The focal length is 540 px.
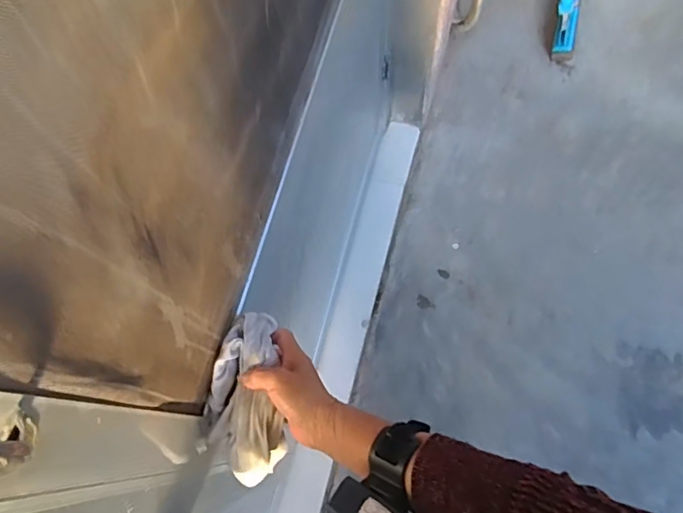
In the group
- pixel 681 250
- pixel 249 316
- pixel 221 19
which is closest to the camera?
pixel 221 19

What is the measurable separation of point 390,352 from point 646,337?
0.607 m

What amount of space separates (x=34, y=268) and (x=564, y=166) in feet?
4.573

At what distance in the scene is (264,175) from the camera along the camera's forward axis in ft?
1.959

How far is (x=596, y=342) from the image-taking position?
4.241 ft

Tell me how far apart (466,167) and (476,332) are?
0.442 m

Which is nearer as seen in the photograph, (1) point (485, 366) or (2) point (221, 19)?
(2) point (221, 19)

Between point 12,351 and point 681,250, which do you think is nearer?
point 12,351

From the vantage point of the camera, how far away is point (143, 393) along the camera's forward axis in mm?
411

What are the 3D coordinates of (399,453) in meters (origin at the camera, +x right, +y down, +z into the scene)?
(0.048, 0.161, 0.444)

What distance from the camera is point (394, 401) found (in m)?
1.260

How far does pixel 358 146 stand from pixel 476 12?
52.1 centimetres

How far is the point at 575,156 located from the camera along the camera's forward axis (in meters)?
1.439

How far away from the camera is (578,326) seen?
4.293ft

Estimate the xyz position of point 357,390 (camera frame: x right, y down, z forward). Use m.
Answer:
(0.037, 0.313, 1.262)

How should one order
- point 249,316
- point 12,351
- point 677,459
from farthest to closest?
point 677,459
point 249,316
point 12,351

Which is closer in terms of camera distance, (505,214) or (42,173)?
(42,173)

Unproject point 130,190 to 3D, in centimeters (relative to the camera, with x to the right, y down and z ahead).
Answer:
(-14.5, -4.5, 37.1)

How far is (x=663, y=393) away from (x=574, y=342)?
0.218 m

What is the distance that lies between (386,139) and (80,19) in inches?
48.40

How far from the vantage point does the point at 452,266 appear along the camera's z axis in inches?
53.45

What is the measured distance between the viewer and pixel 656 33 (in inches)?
60.24

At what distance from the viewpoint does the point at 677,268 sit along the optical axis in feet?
4.323
